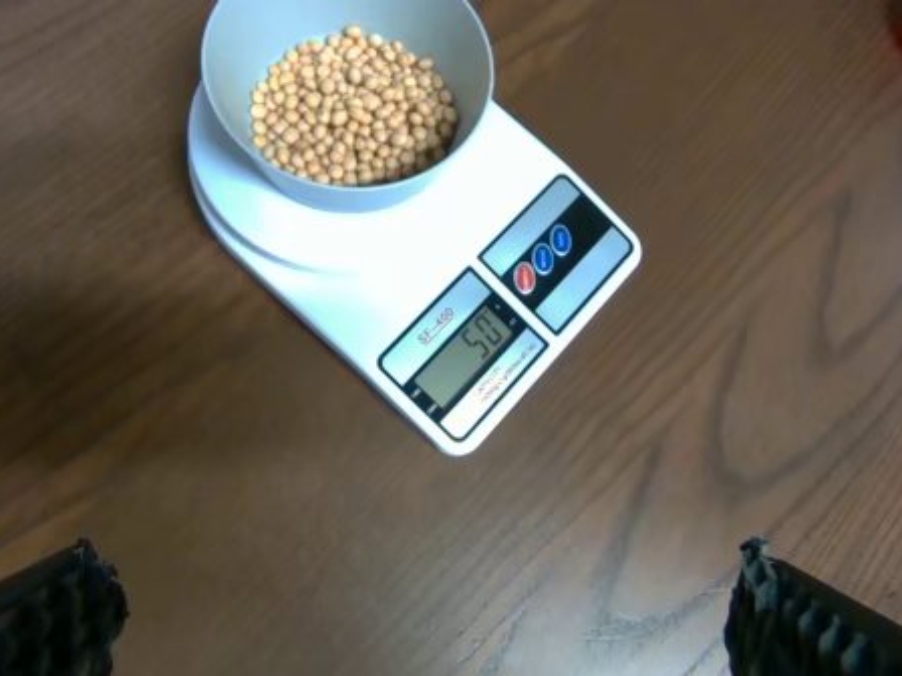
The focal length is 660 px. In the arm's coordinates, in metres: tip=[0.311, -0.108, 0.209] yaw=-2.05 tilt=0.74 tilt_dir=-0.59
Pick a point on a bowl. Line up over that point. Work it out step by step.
Bowl: pixel (449, 39)
Where the gripper would land: (376, 563)
Error right in the picture ~ 0.024 m
Error up in the picture ~ 0.230 m
Picture right, in the arm's axes = (cos(yaw), sin(yaw)) = (cos(-2.05), sin(-2.05)) = (-0.461, -0.887)
Picture up, in the arm's axes = (-sin(yaw), cos(yaw)) = (0.887, -0.461)
Move = error right * picture right + error up * picture up = 0.024 * (-0.461, -0.887) + 0.230 * (0.887, -0.461) = (0.193, -0.127) m
New position = tip + move = (0.311, -0.108) + (0.193, -0.127) = (0.504, -0.235) m
Length of the move = sqrt(0.193**2 + (-0.127)**2) = 0.231 m
Already lined up (within 0.02 m)? 0.231 >= 0.02, so no
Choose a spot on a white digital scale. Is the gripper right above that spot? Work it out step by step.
White digital scale: pixel (449, 284)
Where the gripper would land: (376, 563)
Error right in the picture ~ 0.031 m
Error up in the picture ~ 0.130 m
Picture right, in the arm's axes = (cos(yaw), sin(yaw)) = (cos(-2.05), sin(-2.05)) = (-0.461, -0.887)
Picture up, in the arm's axes = (-sin(yaw), cos(yaw)) = (0.887, -0.461)
Move = error right * picture right + error up * picture up = 0.031 * (-0.461, -0.887) + 0.130 * (0.887, -0.461) = (0.101, -0.087) m
New position = tip + move = (0.311, -0.108) + (0.101, -0.087) = (0.412, -0.195) m
Length of the move = sqrt(0.101**2 + (-0.087)**2) = 0.133 m
Lined up (within 0.02 m)? 0.133 >= 0.02, so no
